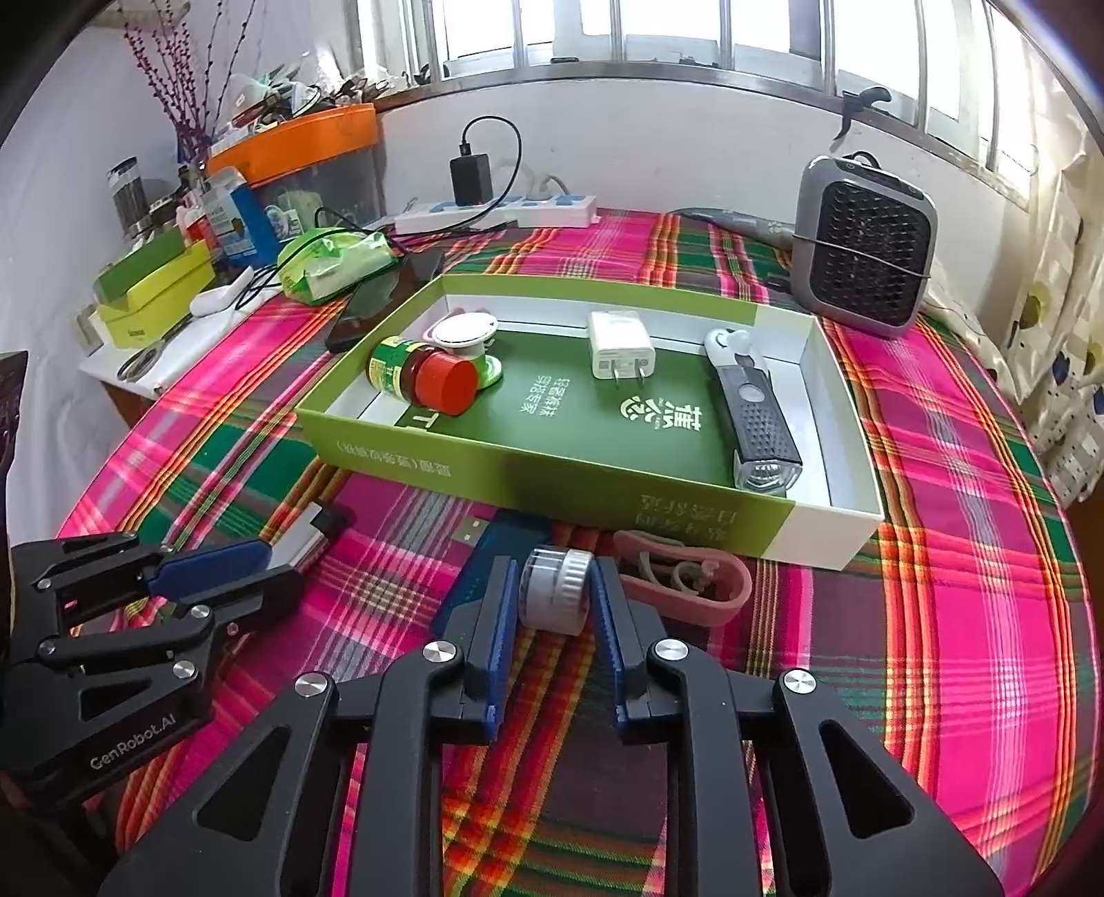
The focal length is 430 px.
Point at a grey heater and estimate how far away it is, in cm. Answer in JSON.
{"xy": [864, 232], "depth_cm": 20.5}
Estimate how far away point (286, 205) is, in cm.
45.3
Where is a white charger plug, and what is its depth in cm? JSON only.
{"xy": [622, 350], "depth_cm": 20.5}
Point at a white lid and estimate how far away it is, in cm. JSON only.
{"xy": [469, 328], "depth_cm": 20.3}
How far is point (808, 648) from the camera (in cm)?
11.8
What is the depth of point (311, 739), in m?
0.05
